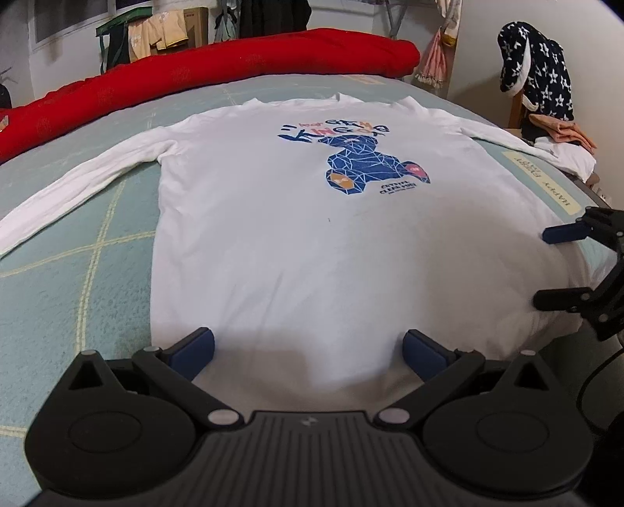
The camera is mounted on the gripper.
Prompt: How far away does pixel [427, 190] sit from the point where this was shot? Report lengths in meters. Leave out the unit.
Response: 0.246

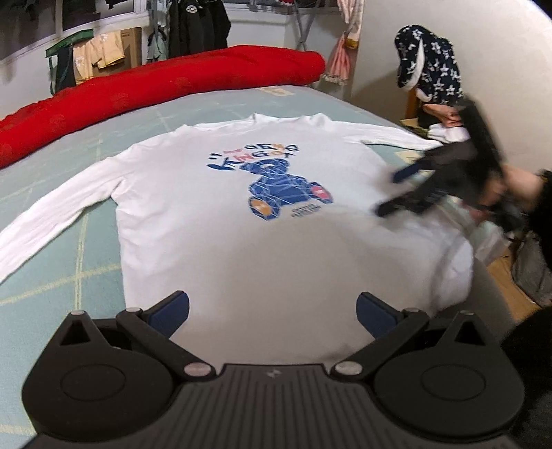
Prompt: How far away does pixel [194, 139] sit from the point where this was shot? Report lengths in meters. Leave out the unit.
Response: 0.412

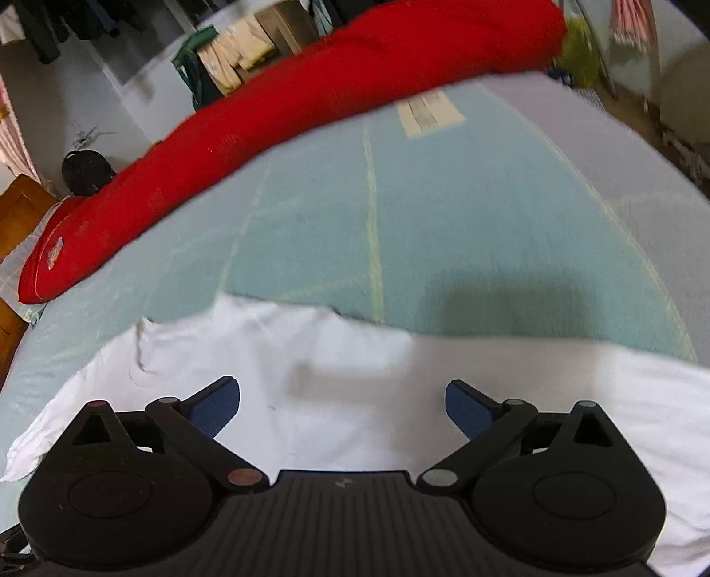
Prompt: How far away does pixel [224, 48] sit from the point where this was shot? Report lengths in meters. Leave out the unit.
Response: 1.170

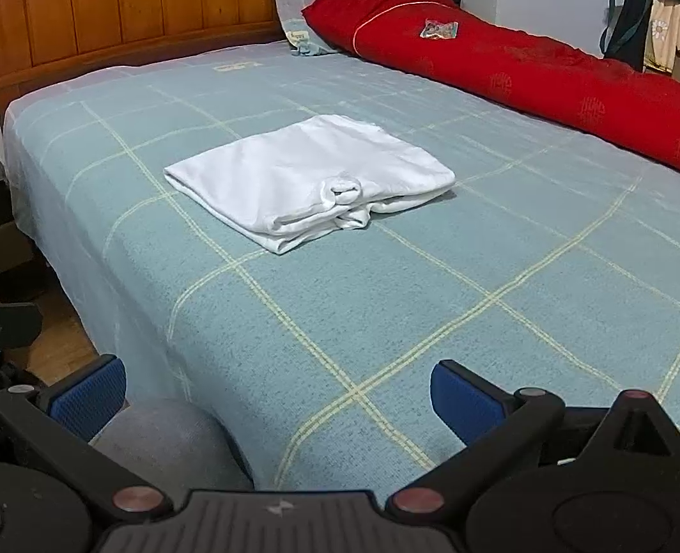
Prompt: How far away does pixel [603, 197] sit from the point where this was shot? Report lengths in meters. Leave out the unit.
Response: 0.619

